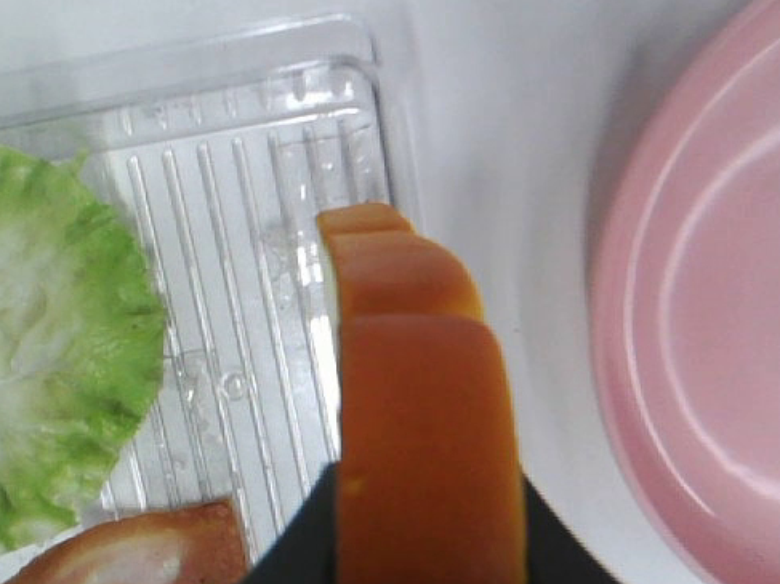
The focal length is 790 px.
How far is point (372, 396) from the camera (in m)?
0.079
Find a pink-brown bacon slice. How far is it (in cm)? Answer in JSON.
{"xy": [136, 578], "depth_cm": 26.3}
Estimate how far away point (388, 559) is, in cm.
7.3
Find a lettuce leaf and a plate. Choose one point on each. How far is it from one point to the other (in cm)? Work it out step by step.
Lettuce leaf: pixel (37, 320), depth ≈ 23.4 cm
Plate: pixel (763, 272), depth ≈ 24.1 cm
Gap across the image ≈ 21.7 cm
Depth gap = 24.1 − 23.4 = 0.7 cm
Straight-line distance = √(gap across the image² + depth gap²) = √(21.7² + 0.7²) = 21.7 cm
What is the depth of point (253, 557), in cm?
26.8
